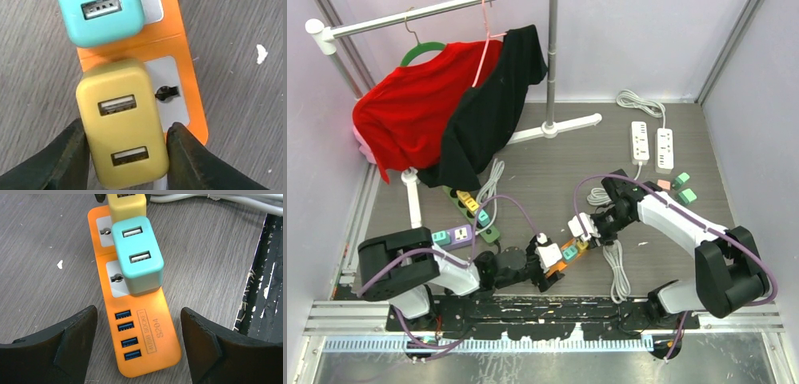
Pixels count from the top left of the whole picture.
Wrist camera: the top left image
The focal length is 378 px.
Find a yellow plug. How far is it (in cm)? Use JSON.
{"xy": [122, 122], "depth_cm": 12.9}
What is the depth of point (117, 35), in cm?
12.1
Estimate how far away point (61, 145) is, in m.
0.115
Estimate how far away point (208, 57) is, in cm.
20.5
